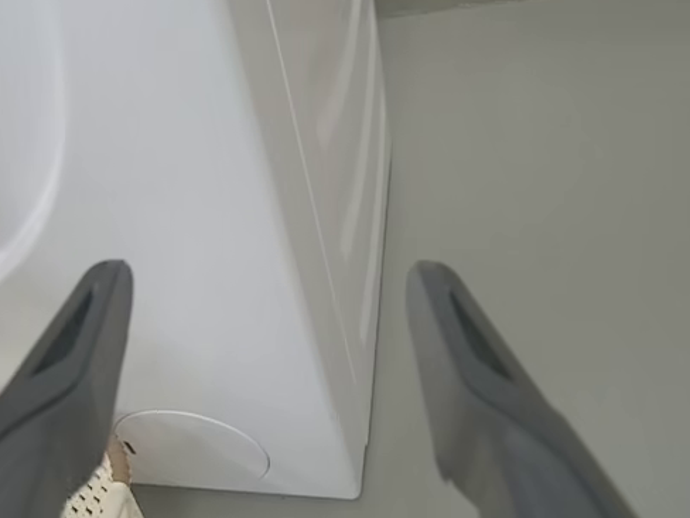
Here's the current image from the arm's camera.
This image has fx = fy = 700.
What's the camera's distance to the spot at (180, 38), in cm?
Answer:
~23.5 centimetres
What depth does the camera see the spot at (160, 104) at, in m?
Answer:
~0.257 metres
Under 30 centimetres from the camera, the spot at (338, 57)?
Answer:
no
